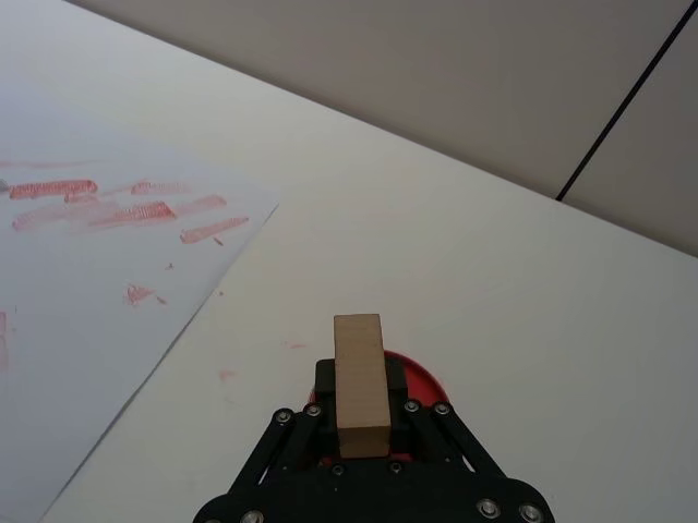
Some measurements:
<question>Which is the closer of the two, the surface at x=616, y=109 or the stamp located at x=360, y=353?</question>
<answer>The stamp located at x=360, y=353 is in front.</answer>
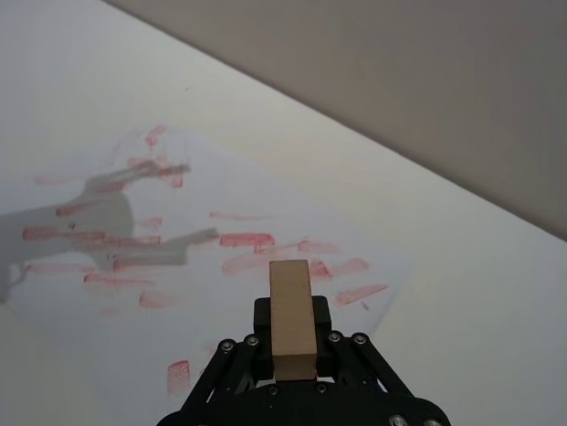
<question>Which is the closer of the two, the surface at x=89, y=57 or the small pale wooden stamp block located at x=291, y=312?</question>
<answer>The small pale wooden stamp block located at x=291, y=312 is in front.</answer>
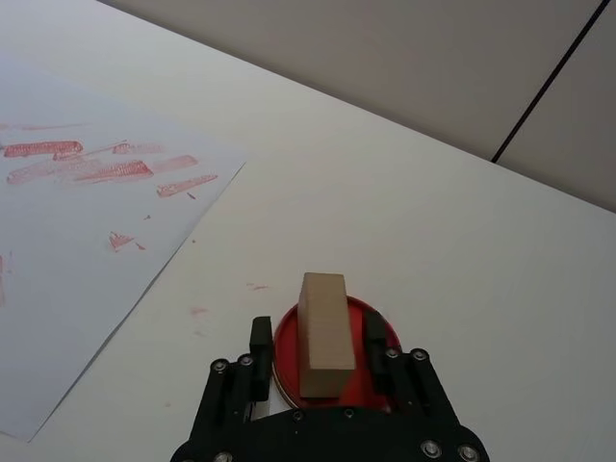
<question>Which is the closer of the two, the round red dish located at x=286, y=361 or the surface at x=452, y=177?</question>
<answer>The round red dish located at x=286, y=361 is in front.</answer>
